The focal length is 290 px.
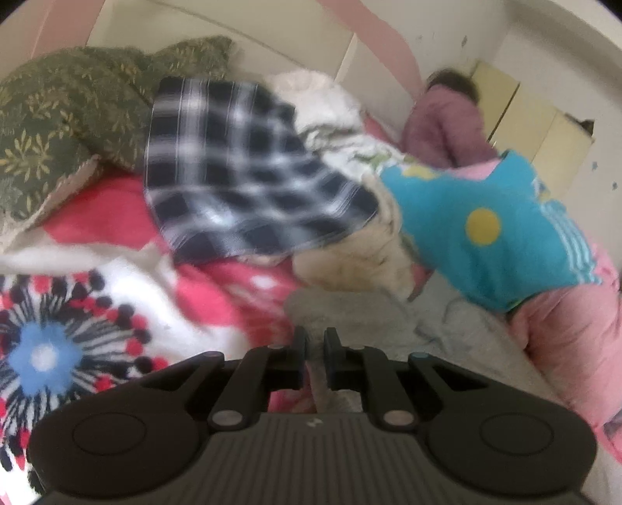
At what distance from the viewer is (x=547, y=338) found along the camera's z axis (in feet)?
1.220

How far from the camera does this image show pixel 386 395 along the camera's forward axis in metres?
0.069

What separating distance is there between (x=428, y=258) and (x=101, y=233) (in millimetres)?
449

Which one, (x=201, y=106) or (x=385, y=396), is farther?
(x=201, y=106)

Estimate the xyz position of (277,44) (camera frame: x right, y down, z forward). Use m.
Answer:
(-0.080, -0.492, 0.509)

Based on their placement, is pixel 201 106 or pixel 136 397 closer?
pixel 136 397

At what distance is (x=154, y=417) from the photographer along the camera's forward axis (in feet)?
0.184

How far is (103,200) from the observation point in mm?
197

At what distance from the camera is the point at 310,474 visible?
0.044 metres

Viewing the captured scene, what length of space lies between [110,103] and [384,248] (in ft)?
1.050

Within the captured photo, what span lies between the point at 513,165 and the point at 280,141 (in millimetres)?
680

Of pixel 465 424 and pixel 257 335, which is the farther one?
pixel 257 335

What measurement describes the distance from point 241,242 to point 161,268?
0.228ft

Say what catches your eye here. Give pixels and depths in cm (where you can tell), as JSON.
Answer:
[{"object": "green leaf-patterned pillow", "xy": [66, 128]}, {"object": "cream garment", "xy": [362, 260], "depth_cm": 27.1}, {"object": "grey hoodie", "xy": [373, 326]}, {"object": "pink quilt", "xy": [572, 330]}]

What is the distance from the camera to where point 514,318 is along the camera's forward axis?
41.8cm

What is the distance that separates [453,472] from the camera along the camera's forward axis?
41mm

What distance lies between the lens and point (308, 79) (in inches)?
16.36

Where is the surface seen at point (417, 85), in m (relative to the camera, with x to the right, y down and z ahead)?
(0.474, -0.814, 1.081)
